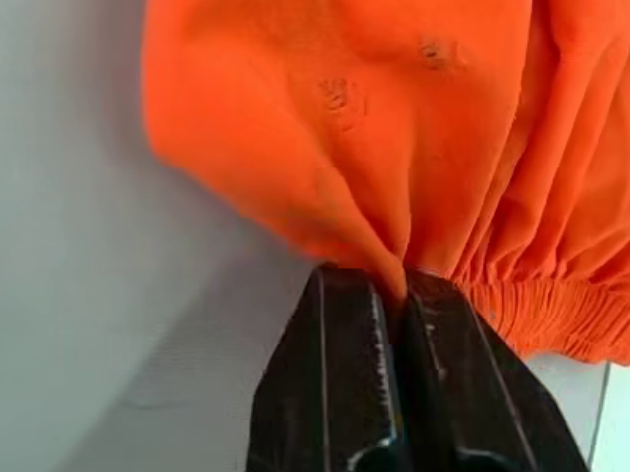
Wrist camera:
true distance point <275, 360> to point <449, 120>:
4.4cm.
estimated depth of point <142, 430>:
9.0cm.
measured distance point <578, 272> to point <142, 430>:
8.5cm.
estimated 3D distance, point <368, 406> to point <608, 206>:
7.7cm.
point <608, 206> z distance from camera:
11.6cm.
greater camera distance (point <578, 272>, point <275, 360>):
Point <578, 272>.
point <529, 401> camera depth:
6.5cm.
